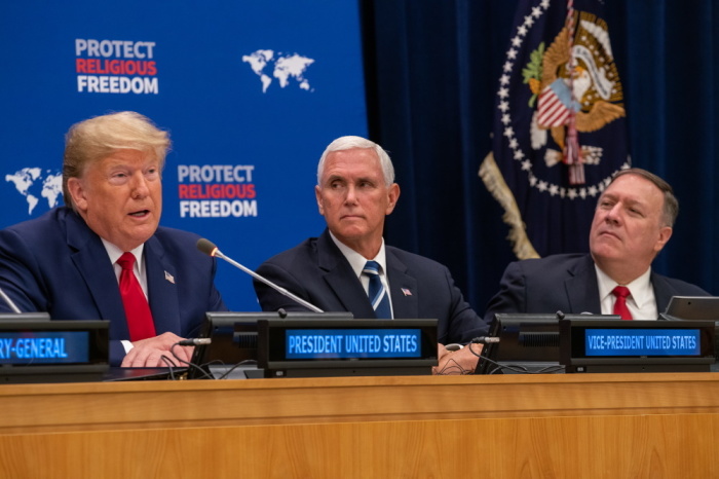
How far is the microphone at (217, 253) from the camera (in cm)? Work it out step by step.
Edge pixels: (197, 241), (313, 311)
Actual size parallel to the image plane ≈ 37.7 cm
Size in pixels = √((313 - 197)² + (311 - 241)²) = 135 px
Focal length ≈ 2010 px
Distance = focal length · actual size / size in pixels = 2010 · 37.7 / 135 = 561.3 cm
